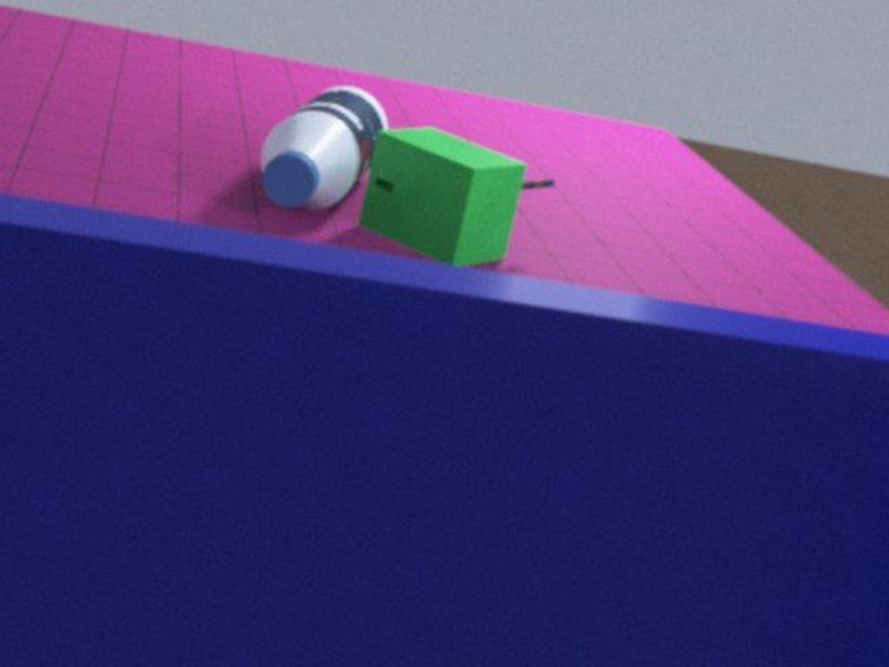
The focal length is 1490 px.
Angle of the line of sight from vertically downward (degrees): 71
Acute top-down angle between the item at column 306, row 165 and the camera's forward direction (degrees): 3
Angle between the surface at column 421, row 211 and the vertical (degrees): 0
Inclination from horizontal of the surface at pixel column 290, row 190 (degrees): 90
